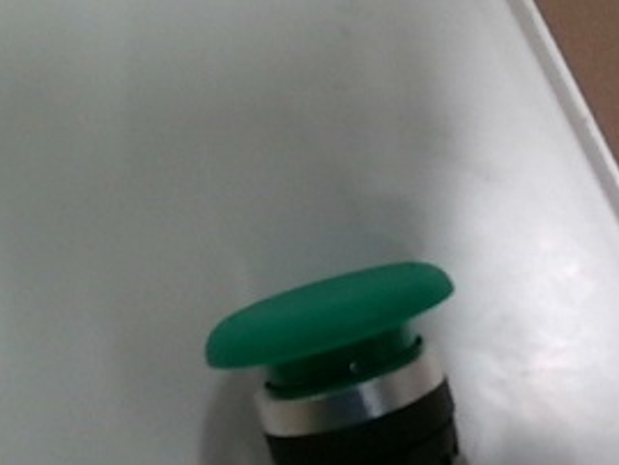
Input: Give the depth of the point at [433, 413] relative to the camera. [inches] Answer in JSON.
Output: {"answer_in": 5.2}
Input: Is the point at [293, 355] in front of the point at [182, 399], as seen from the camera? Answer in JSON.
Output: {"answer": true}
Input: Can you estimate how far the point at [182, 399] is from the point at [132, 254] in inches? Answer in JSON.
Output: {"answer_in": 1.1}
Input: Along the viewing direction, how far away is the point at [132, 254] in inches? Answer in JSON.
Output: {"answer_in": 6.6}
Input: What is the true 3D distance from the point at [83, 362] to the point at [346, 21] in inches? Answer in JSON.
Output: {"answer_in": 3.0}
